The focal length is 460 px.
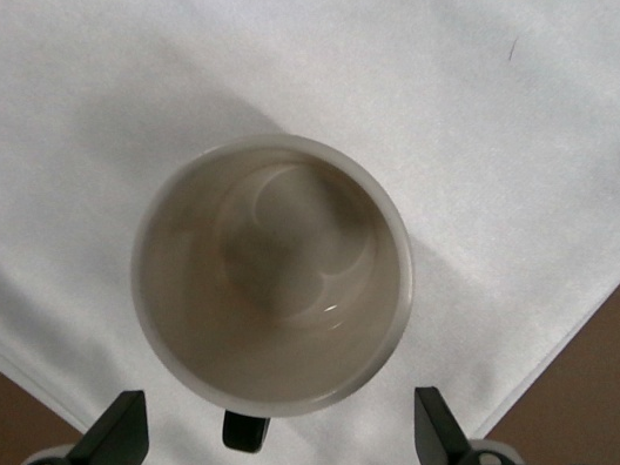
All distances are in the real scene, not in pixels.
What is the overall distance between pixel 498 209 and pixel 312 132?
100mm

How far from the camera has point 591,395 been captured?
234 mm

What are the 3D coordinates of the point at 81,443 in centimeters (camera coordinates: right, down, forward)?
(-5.9, 5.4, 11.6)

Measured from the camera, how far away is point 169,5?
0.225 m

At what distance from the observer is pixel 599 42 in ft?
0.704

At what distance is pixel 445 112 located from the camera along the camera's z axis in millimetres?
223

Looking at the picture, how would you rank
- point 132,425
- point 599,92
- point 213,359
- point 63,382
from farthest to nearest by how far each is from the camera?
point 63,382 → point 599,92 → point 213,359 → point 132,425

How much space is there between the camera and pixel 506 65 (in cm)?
21.9

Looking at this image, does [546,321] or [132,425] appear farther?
[546,321]

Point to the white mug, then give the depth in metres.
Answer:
(271,271), 0.232 metres

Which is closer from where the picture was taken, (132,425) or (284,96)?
(132,425)

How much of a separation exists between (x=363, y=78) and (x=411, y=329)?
0.129m

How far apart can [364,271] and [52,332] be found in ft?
0.541

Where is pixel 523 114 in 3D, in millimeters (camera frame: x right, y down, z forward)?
(104, -58, 221)

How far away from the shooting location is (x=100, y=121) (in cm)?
23.1

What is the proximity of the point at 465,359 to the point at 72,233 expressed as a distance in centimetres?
21.2

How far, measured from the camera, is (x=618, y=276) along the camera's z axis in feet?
0.736

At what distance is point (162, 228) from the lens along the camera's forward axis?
0.562ft
